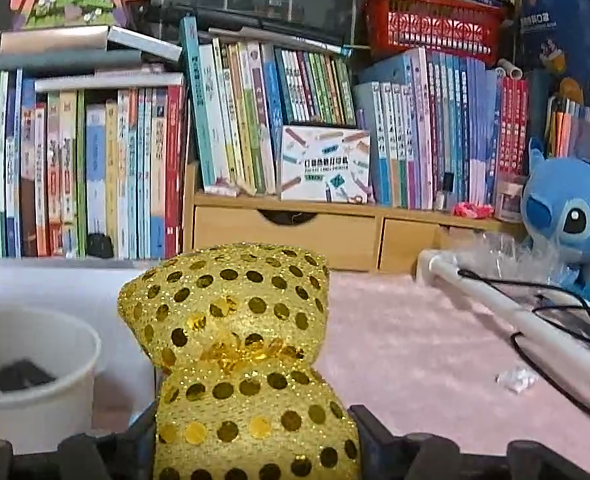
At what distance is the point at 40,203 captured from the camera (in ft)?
1.942

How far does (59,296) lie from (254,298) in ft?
1.212

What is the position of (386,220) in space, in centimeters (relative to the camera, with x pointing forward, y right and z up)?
(62.7, 11.8, 2.7)

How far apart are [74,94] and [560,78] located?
0.689 metres

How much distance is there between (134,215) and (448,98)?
1.516ft

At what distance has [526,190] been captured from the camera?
22.19 inches

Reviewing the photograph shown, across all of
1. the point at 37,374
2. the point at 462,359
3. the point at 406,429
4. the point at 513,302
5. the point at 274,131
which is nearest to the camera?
the point at 37,374

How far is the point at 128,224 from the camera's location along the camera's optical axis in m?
0.628

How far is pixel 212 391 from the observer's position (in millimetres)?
115

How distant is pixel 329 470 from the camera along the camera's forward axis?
103 millimetres

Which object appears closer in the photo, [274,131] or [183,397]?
[183,397]

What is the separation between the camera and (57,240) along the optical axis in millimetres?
609

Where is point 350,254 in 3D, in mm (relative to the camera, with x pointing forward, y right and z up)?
(626, 72, -18)

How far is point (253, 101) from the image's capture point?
647mm

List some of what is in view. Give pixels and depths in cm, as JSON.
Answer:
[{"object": "gold sequinned fabric bow", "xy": [238, 376], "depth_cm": 12.0}]

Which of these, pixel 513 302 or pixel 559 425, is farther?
pixel 513 302

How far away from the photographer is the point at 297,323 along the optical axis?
0.451ft

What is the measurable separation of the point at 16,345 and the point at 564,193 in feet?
1.824
